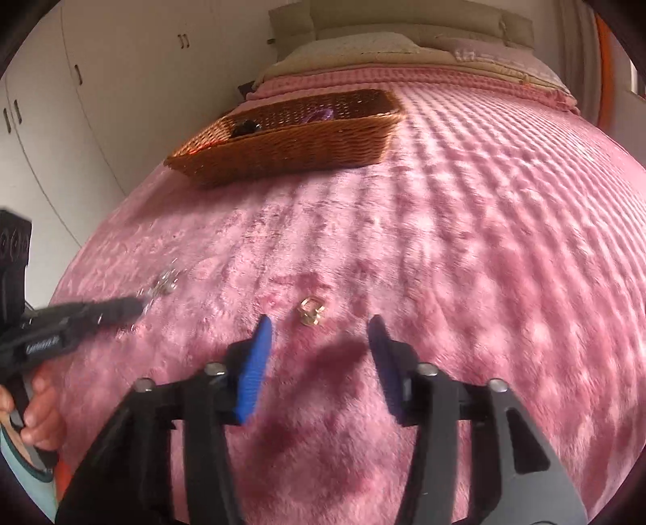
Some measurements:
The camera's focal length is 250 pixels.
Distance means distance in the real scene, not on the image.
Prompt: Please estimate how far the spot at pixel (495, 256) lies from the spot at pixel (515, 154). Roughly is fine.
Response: approx. 0.23 m

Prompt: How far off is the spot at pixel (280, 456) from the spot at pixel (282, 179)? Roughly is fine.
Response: approx. 0.26 m

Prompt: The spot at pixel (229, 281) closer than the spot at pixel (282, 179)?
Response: yes

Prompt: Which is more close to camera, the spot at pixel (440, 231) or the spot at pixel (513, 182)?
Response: the spot at pixel (440, 231)

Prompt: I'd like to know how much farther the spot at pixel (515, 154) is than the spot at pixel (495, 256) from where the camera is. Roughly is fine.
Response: approx. 0.10 m

